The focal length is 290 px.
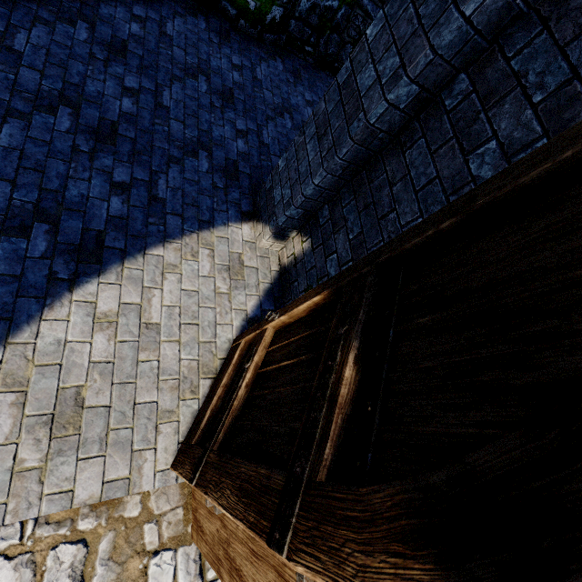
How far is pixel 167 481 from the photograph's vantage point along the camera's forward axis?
2.52 metres

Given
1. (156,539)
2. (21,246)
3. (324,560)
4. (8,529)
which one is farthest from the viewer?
(21,246)

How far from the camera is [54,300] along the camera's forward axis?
2.56m

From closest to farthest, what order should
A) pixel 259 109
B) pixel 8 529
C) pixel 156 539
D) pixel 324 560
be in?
pixel 324 560 → pixel 8 529 → pixel 156 539 → pixel 259 109

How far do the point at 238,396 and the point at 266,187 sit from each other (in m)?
2.66

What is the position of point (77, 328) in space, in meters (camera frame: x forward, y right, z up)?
(2.57, -1.89, -0.33)

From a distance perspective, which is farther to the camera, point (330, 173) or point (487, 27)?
point (330, 173)

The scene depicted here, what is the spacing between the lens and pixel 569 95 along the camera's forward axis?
1438 mm

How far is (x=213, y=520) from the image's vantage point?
2.05 meters

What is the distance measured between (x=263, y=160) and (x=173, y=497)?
14.2 feet

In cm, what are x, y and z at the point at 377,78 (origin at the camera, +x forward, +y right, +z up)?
(218, 65, 159)

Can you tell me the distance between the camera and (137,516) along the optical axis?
2.36 metres

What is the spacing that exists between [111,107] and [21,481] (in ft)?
12.6

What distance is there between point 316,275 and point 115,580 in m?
2.99

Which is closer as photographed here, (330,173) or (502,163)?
(502,163)

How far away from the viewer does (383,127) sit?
2293mm

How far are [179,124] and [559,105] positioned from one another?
400 cm

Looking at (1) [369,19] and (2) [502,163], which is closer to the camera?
(2) [502,163]

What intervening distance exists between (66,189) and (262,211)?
2.08 m

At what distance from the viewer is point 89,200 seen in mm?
3002

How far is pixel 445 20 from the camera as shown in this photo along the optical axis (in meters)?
1.73

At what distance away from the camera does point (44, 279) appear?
101 inches

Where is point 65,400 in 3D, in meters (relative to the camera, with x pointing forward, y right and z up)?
(2.36, -1.84, -0.89)
